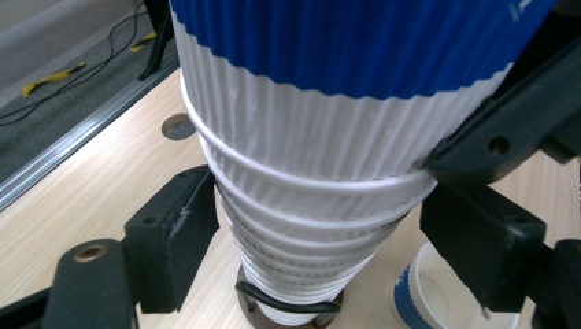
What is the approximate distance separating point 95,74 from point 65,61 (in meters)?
0.210

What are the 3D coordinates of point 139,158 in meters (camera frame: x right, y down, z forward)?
(-0.198, -0.008, 0.386)

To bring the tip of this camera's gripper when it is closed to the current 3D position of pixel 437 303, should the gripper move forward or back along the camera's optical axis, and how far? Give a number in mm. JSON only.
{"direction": "forward", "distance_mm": 190}

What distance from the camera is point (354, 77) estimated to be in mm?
41

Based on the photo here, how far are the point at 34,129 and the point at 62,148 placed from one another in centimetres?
17.7

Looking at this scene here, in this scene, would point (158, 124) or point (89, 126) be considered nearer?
point (158, 124)

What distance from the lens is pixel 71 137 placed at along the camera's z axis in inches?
46.42

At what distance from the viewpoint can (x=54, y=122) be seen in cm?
122.6

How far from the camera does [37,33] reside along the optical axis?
4.367 ft

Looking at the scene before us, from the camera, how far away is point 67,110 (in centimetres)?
126.8

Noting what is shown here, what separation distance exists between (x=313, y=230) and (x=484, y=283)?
1.64 inches

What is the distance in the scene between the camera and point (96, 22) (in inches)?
60.82

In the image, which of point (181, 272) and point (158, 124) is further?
point (158, 124)

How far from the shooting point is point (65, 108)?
1.271 meters

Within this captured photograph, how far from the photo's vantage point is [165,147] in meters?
0.397

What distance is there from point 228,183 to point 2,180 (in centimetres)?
143.0

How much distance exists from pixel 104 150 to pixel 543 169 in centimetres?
59.5

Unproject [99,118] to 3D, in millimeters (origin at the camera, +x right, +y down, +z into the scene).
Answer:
(-808, -194, 1244)

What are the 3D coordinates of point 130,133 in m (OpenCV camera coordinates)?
(-0.220, -0.043, 0.406)

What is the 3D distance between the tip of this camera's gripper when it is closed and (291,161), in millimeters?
59

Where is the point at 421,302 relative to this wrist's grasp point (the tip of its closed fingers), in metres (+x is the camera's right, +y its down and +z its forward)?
(0.089, 0.097, 0.110)

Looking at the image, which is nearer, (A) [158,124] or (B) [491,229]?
(B) [491,229]

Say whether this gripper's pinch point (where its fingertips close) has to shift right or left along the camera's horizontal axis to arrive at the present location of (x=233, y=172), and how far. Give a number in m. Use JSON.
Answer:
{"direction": "left", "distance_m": 0.023}

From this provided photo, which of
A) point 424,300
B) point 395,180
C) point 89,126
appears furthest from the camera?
point 89,126

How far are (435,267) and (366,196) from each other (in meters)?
0.318

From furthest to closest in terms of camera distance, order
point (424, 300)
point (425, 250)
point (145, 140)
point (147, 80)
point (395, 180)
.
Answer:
1. point (147, 80)
2. point (145, 140)
3. point (425, 250)
4. point (424, 300)
5. point (395, 180)

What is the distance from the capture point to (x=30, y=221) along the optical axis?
0.332 meters
